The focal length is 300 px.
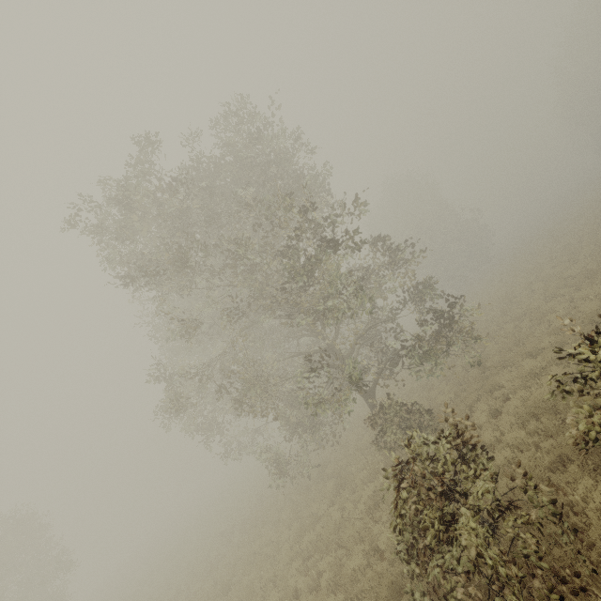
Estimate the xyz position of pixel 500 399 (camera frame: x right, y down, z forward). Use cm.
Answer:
(714, 354, 1075)

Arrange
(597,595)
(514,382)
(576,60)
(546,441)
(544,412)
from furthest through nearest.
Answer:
(576,60) > (514,382) > (544,412) > (546,441) > (597,595)

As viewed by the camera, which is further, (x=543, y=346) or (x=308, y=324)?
(x=308, y=324)

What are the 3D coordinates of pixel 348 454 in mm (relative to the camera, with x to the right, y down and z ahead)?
(2673, 8486, 16609)

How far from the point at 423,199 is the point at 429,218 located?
4517mm

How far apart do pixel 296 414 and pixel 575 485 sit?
1330 centimetres

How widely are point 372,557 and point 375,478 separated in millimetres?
4302

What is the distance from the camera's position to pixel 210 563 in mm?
17875

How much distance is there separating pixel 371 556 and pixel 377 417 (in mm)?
4189

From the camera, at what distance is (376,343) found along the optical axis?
18781mm

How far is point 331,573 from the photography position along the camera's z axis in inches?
351

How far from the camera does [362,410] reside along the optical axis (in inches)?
883

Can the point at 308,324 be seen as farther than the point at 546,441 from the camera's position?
Yes

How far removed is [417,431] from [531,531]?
2.41 metres

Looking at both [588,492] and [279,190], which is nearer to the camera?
[588,492]

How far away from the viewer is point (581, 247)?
1780 cm

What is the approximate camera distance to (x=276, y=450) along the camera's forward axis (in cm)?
1844

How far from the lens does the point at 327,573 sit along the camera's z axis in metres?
8.96

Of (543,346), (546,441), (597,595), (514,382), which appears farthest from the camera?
(543,346)

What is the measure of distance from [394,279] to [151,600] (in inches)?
996
